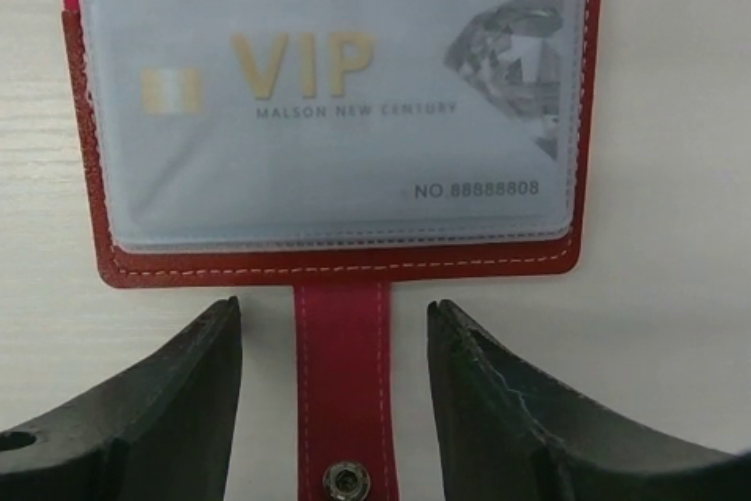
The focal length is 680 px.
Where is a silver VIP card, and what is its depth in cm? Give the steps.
Position in the image: (336, 71)
Edge pixels: (90, 87), (578, 87)
Apparent span = 578 - 90 = 488 px
Real span ≈ 9.4 cm
Depth = focal length · real span / apparent span = 680 · 9.4 / 488 = 13.1 cm
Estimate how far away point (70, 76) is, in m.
0.137
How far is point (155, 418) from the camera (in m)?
0.083
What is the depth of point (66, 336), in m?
0.154
